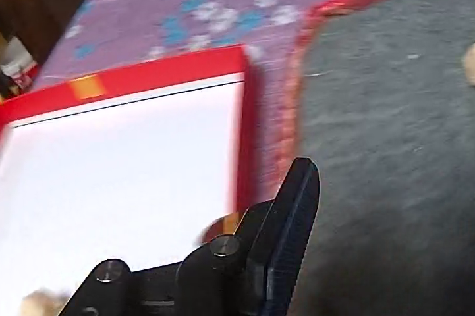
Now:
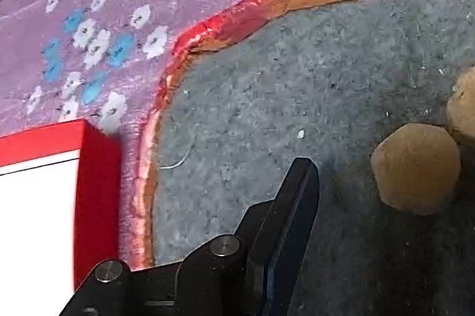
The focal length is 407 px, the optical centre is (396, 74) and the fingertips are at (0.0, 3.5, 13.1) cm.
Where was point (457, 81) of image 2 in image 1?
out of view
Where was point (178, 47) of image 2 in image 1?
[313, 13]
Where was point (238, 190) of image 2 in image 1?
[369, 88]
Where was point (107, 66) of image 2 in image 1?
[237, 30]
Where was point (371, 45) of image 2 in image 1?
[453, 11]
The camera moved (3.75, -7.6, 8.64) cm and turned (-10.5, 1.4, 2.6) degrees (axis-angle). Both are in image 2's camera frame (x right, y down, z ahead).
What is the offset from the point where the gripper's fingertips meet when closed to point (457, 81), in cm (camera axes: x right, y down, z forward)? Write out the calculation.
In image 1: out of view, so can't triangulate
Estimated depth ≈ 13.6 cm
Right of the camera = (x - centre x) · depth / focal length = (457 - 396) · 13.6 / 407 = 2.0 cm
Down from the camera = (y - centre y) · depth / focal length = (81 - 74) · 13.6 / 407 = 0.2 cm
From the fingertips = (right, down, depth) - fingertips = (2.0, 0.2, 13.6) - (0.0, 3.5, 13.1) = (2.0, -3.3, 0.5) cm
Between the fingers? no
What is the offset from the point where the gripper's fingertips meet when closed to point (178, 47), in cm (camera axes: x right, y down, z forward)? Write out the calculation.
In image 1: (313, 13)
Lens distortion: too large to triangulate
Estimated depth ≈ 17.8 cm
Right of the camera ≈ -10.7 cm
Down from the camera ≈ -1.3 cm
From the fingertips = (right, down, depth) - fingertips = (-10.7, -1.3, 17.8) - (0.0, 3.5, 13.1) = (-10.7, -4.8, 4.7) cm
Between the fingers? no
